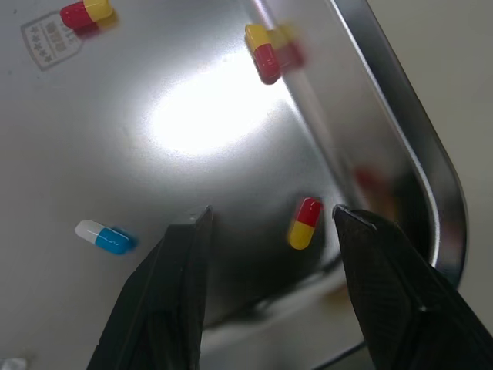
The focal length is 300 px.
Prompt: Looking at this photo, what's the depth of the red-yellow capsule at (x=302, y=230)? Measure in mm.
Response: ~114 mm

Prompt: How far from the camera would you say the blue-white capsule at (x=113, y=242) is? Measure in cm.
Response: ~11 cm

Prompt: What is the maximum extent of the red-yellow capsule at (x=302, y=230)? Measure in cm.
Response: ~2 cm

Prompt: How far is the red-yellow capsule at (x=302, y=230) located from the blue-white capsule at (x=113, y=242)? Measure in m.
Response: ~0.07 m

